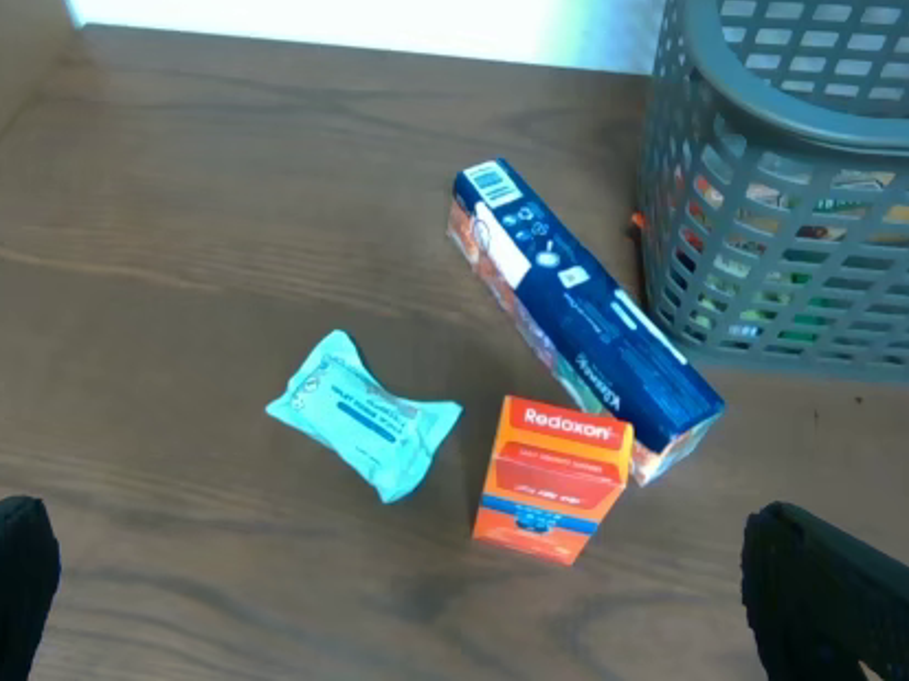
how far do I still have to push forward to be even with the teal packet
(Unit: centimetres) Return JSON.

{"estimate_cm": 32.4}

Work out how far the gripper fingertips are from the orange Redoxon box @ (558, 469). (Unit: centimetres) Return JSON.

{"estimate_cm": 28.7}

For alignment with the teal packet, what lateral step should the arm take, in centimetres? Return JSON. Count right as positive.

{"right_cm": -0.9}

